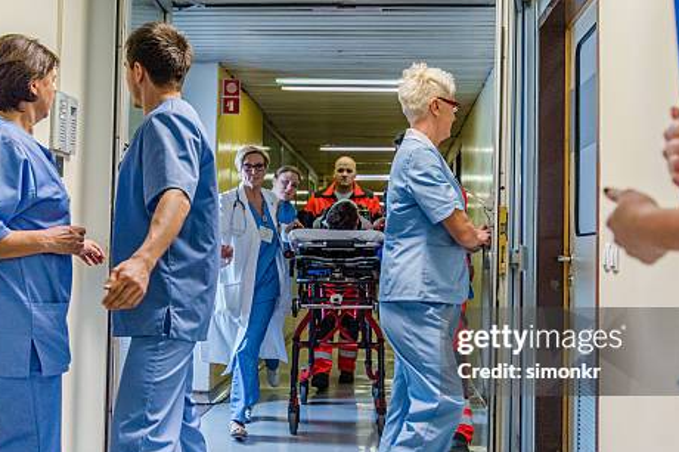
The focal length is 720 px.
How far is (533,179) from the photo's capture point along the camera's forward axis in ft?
9.91

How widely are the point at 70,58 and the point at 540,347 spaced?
6.42 ft

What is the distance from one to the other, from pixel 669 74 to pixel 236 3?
2.97 m

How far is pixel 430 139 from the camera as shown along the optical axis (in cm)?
225

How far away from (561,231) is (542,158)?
314 mm

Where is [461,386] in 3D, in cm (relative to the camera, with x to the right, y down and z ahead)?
(36, 47, 210)

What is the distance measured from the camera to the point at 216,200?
5.98 feet

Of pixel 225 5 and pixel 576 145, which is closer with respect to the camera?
pixel 576 145

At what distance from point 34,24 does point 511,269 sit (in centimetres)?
164

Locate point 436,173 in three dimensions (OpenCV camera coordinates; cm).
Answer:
(28, -15, 212)

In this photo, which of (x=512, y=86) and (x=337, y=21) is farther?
(x=337, y=21)

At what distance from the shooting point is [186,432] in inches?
76.5

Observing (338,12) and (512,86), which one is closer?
(512,86)

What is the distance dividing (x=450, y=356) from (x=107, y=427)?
3.69 feet

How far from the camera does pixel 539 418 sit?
116 inches

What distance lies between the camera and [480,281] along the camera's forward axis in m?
5.47

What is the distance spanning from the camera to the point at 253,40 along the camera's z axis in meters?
4.54

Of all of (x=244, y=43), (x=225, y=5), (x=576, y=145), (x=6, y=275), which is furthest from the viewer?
(x=244, y=43)

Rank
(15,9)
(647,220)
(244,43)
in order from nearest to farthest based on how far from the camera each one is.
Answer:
(647,220) < (15,9) < (244,43)

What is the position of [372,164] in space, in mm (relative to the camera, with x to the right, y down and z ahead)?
(537, -983, 11664)

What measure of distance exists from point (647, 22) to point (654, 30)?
9cm

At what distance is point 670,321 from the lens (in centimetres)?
89

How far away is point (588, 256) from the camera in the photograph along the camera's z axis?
263cm
